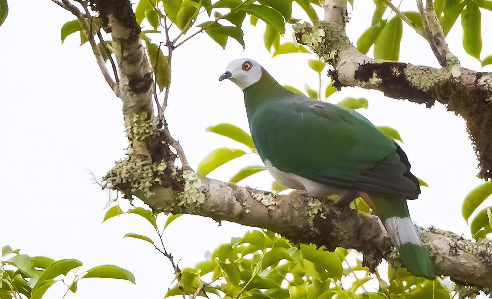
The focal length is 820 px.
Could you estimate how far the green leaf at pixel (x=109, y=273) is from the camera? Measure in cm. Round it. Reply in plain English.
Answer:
That's 125 cm.
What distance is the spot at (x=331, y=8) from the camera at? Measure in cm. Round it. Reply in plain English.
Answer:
Roughly 158 cm.
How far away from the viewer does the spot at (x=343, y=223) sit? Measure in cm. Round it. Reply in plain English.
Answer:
Approximately 130 cm.
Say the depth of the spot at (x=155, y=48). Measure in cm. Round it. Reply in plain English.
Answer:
129 cm.
